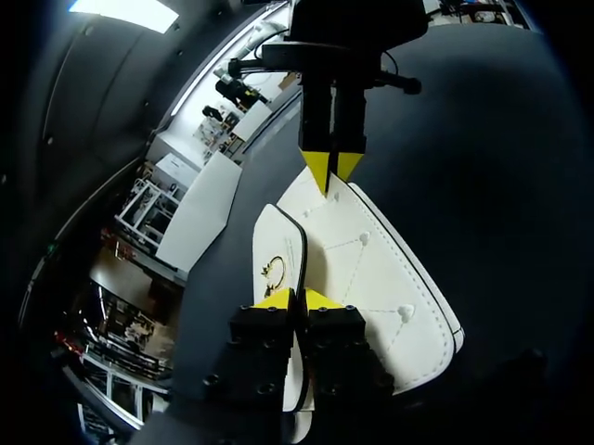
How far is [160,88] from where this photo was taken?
3.284 metres

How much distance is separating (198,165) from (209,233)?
5.294 metres

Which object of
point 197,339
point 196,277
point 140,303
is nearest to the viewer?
point 197,339

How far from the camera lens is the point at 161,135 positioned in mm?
4371

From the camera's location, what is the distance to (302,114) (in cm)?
13.2

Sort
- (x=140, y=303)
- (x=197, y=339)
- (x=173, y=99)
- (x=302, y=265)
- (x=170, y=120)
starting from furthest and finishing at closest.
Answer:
1. (x=170, y=120)
2. (x=173, y=99)
3. (x=140, y=303)
4. (x=197, y=339)
5. (x=302, y=265)

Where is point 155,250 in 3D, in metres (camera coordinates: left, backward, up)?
(2.206, -2.473, -0.463)

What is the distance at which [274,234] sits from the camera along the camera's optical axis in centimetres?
18.0

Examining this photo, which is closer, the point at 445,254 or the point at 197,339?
the point at 445,254

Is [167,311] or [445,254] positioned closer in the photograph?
[445,254]

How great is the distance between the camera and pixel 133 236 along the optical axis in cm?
226.7

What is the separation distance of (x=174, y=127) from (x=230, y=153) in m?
2.092

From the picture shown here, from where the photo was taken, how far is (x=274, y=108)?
1.509 meters

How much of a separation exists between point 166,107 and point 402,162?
6210 mm

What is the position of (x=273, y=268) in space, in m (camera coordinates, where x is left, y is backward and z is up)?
(0.019, -0.159, -0.039)

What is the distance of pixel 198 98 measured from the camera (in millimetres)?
4316

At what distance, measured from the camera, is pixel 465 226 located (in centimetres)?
10.6

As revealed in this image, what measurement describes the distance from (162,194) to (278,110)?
3.721 m

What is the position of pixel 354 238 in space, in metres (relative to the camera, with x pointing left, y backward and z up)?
(-0.037, -0.121, -0.011)

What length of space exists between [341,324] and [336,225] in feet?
0.264

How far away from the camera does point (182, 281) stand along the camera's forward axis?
2.906 m

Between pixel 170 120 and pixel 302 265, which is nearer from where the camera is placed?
pixel 302 265

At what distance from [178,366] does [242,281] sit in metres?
0.346
